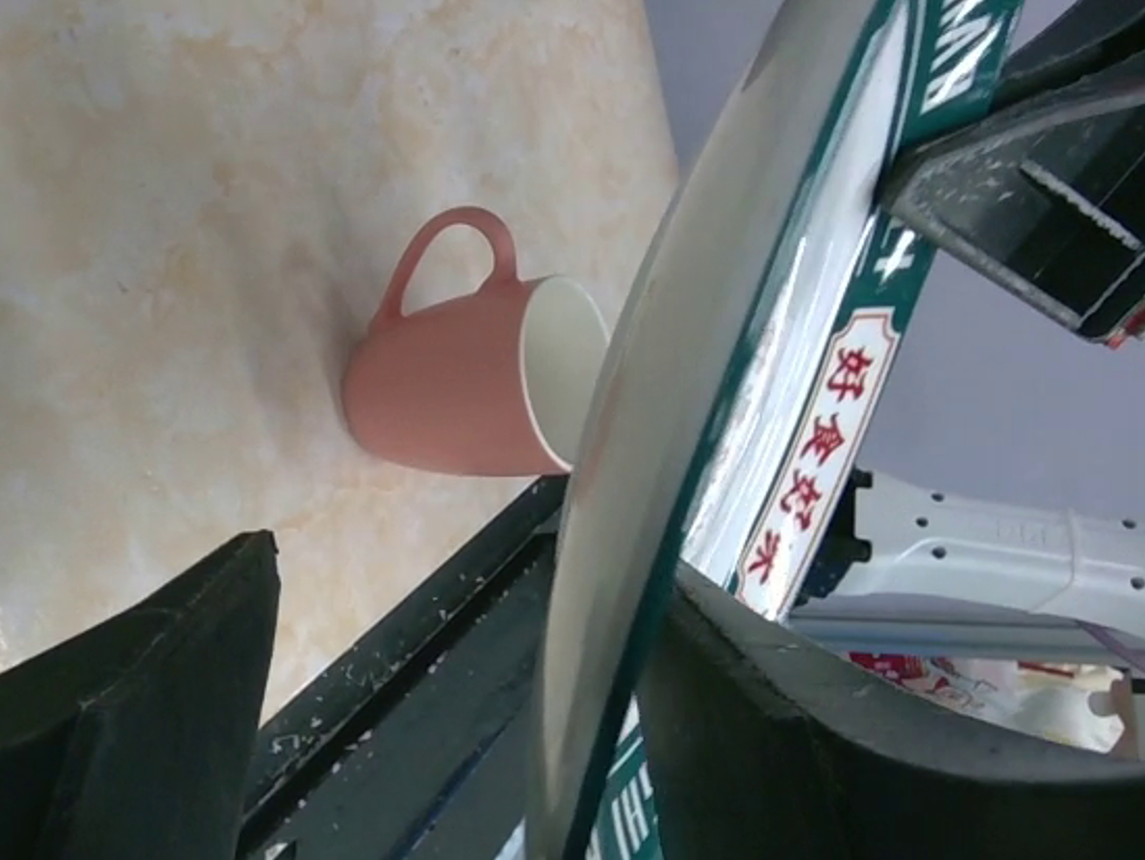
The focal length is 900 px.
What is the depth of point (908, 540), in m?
0.505
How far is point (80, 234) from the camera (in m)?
0.309
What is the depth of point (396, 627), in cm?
43.3
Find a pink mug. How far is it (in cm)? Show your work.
Location: (475, 371)
Edges: (441, 471), (515, 249)
Span in the image = sqrt((515 - 441)^2 + (471 - 249)^2) = 234 px
Real span: about 9.8 cm
Depth = focal length * real span / span in the image = 900 * 9.8 / 234 = 37.7 cm
